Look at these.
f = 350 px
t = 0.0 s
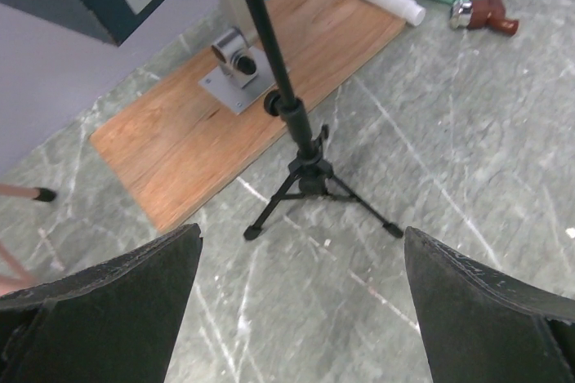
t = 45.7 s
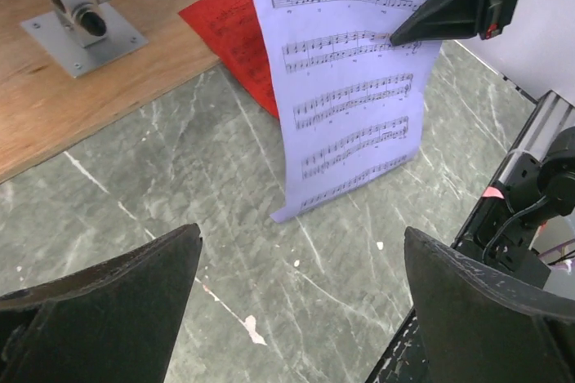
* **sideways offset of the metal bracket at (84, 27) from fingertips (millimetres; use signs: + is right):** -254
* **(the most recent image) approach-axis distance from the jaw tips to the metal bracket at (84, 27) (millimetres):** 305
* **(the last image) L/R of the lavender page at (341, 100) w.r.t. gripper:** right
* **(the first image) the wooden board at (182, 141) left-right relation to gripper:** left
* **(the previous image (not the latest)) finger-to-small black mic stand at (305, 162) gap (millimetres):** 182
